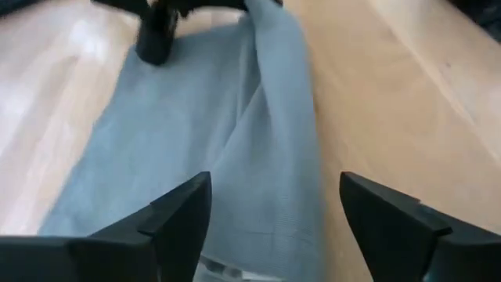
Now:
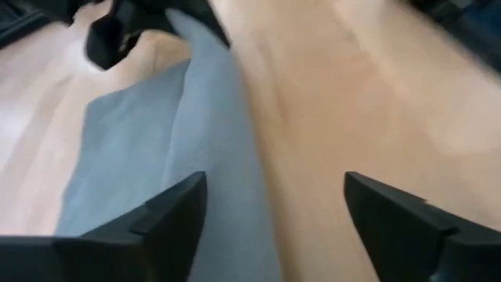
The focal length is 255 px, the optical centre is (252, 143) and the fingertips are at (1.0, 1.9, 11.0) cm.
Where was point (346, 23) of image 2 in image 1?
[384, 20]
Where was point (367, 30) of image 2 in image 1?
[408, 29]
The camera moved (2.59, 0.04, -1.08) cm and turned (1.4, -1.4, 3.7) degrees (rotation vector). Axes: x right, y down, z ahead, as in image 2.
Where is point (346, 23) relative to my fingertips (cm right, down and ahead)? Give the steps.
Match in image 1: (384, 20)
Lens distortion: small
Without the rotation = (384, 20) rotated by (-1.4, 1.4, -3.7) degrees = (382, 18)
Parallax in x = 382 - 346 = 36 px
Pixels from centre = 382 - 252 = 130 px
Depth = (focal length × move right - pixels from centre × move ahead) / parallax = (255 × 2.59 - 130 × (-1.08)) / 36 = (660.45 - (-140.4)) / 36 = 800.85 / 36 = 22.2 cm
Right of the camera ≈ 8.3 cm
Down from the camera ≈ -10.6 cm
Offset = (right, down, depth) - fingertips = (8.3, -10.6, 22.2) - (1.0, 1.9, 11.0) = (7.3, -12.5, 11.2) cm
Between the fingers? no
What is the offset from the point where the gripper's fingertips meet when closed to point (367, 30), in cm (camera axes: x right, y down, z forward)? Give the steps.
Match in image 1: (408, 29)
Lens distortion: small
Without the rotation = (408, 29) rotated by (-1.4, 1.4, -3.7) degrees = (407, 25)
Parallax in x = 407 - 367 = 40 px
Pixels from centre = 407 - 252 = 155 px
Depth = (focal length × move right - pixels from centre × move ahead) / parallax = (255 × 2.59 - 155 × (-1.08)) / 40 = (660.45 - (-167.4)) / 40 = 827.85 / 40 = 20.7 cm
Right of the camera ≈ 9.5 cm
Down from the camera ≈ -9.3 cm
Offset = (right, down, depth) - fingertips = (9.5, -9.3, 20.7) - (1.0, 1.9, 11.0) = (8.5, -11.2, 9.7) cm
Between the fingers? no
